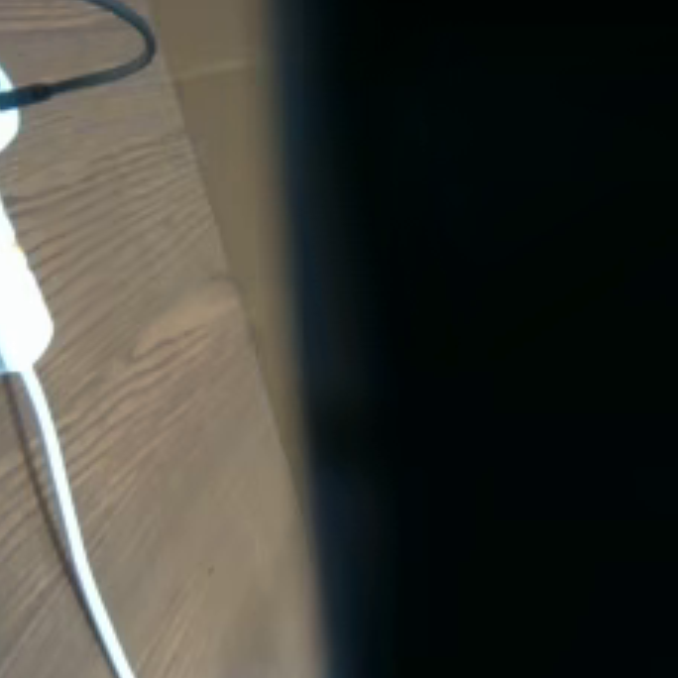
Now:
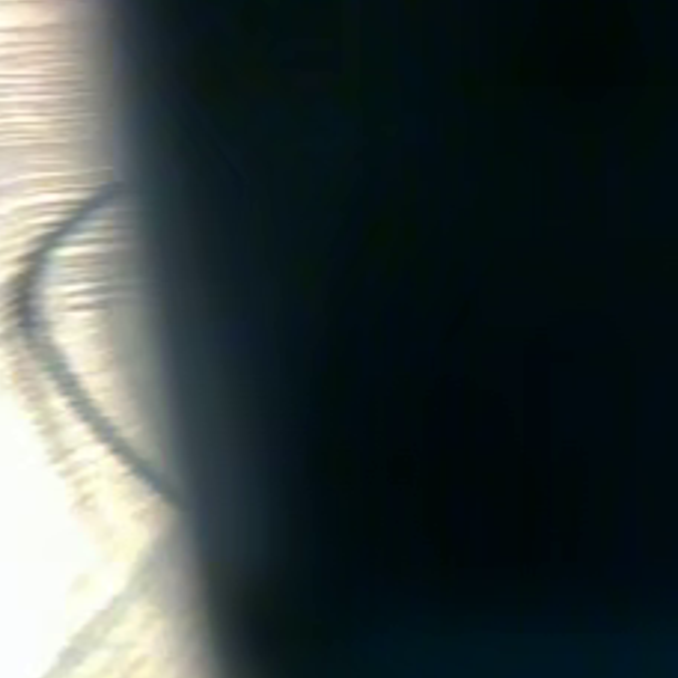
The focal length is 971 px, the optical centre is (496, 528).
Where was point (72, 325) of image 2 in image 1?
out of view
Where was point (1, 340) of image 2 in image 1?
out of view
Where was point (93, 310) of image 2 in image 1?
out of view
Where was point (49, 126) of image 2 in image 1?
out of view
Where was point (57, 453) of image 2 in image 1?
out of view
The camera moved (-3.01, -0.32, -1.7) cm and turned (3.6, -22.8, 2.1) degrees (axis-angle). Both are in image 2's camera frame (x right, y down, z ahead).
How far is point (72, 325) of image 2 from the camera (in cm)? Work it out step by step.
Match in image 1: out of view, so can't triangulate
Depth ~ 36.1 cm
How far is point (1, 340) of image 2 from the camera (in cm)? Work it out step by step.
Match in image 1: out of view, so can't triangulate
Depth ~ 33.3 cm
